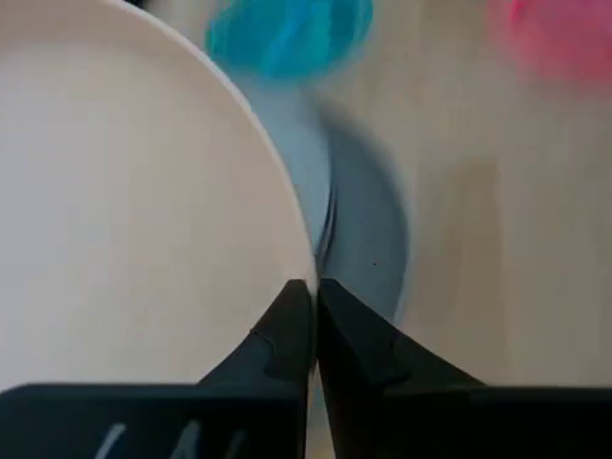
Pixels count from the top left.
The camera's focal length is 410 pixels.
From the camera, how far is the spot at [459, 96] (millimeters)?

Approx. 300 millimeters.

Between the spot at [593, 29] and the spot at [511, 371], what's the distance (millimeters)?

Approx. 248 millimeters.

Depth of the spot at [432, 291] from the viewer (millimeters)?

Approx. 242 millimeters.

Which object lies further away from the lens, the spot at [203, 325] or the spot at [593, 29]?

The spot at [593, 29].

